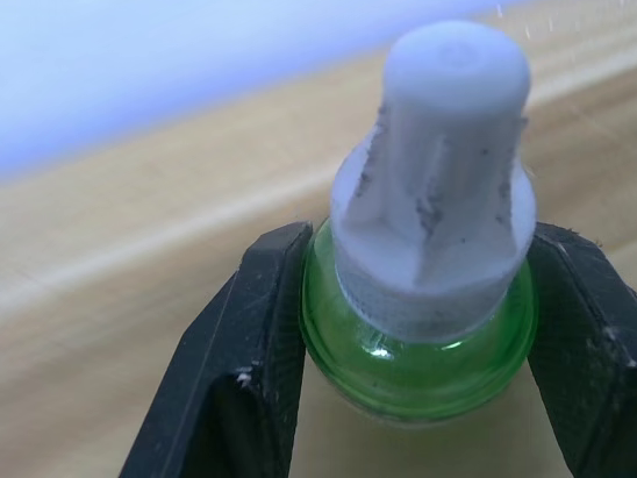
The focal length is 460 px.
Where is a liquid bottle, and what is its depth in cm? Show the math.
Location: (424, 305)
Edge pixels: (329, 219), (535, 224)
Size in the image = sqrt((535 - 329)**2 + (224 - 219)**2) = 206 px
Physical size ~ 2.8 cm
Distance from the camera = focal length * physical size / size in the image = 460 * 2.8 / 206 = 6.3 cm
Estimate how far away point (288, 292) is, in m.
0.072
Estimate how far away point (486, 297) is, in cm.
6.1
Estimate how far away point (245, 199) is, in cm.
15.2
